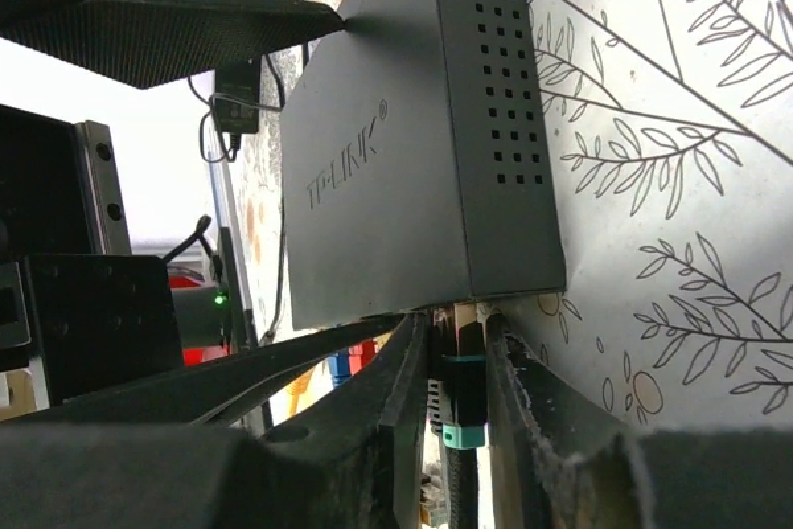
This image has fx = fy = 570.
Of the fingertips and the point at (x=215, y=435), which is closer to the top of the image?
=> the fingertips
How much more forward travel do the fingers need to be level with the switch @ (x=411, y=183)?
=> 0.020m
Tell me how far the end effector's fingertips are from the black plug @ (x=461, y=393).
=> 0.020m
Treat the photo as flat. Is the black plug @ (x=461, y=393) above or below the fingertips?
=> below
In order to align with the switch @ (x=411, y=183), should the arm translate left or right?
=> left
